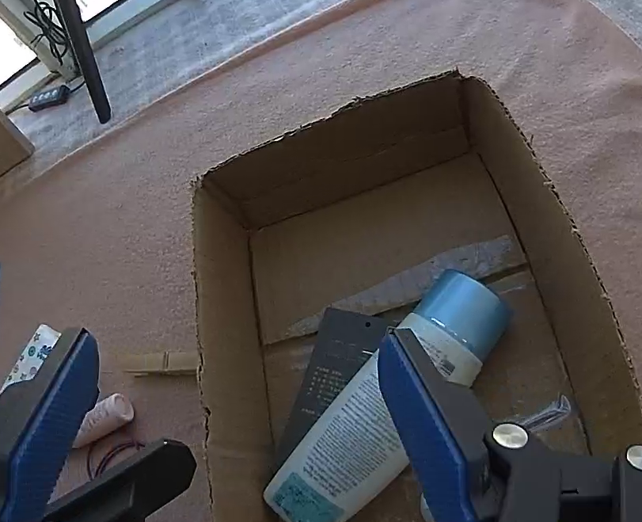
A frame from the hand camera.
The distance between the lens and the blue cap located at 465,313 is 22 cm.
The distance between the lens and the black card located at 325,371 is 26 cm.
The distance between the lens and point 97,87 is 42 cm.
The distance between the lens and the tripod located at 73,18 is 38 cm.
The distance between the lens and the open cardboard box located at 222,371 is 23 cm.
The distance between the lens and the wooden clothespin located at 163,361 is 29 cm.
